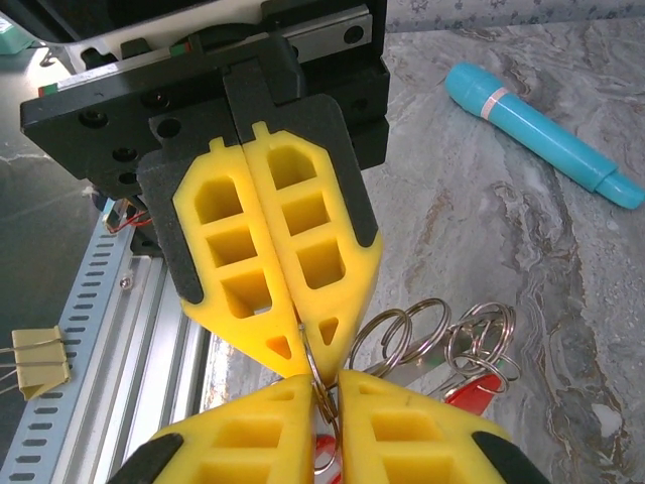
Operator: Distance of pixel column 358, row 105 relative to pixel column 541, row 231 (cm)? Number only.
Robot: 30.2
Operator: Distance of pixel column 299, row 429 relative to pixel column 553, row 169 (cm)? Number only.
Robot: 43.0
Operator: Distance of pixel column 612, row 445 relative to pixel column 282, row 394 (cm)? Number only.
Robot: 29.5
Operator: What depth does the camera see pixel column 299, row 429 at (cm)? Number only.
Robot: 6.6
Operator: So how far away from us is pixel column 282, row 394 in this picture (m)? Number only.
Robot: 0.080
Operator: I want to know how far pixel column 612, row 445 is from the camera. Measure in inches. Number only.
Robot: 10.4
